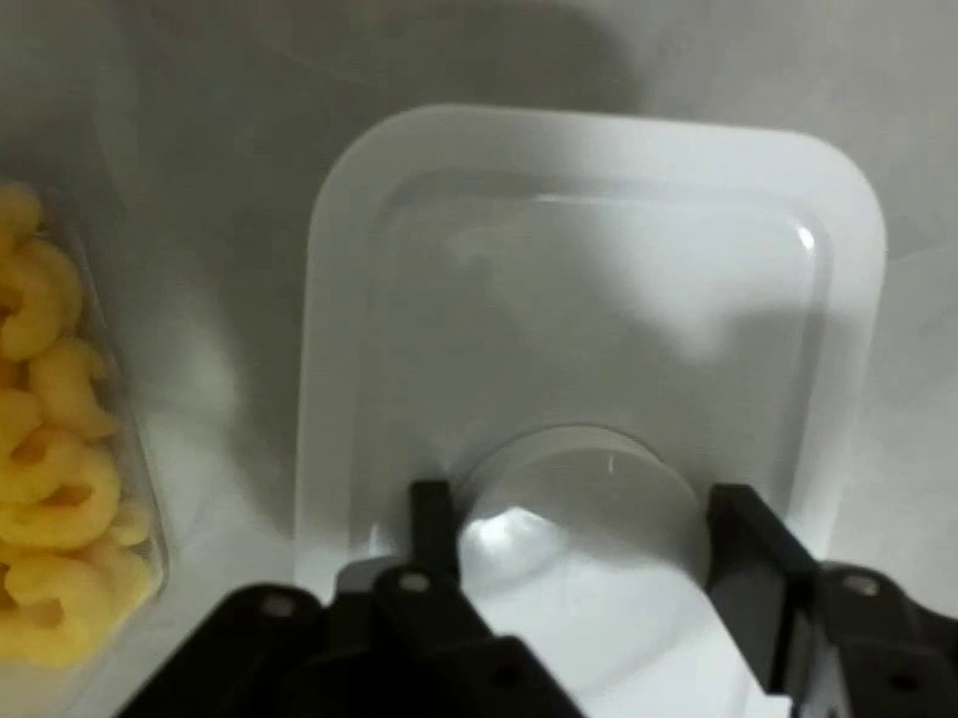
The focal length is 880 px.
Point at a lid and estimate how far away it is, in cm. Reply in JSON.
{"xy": [595, 278], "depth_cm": 16.4}
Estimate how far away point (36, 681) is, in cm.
31.9
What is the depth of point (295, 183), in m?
0.275
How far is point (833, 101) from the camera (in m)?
0.261
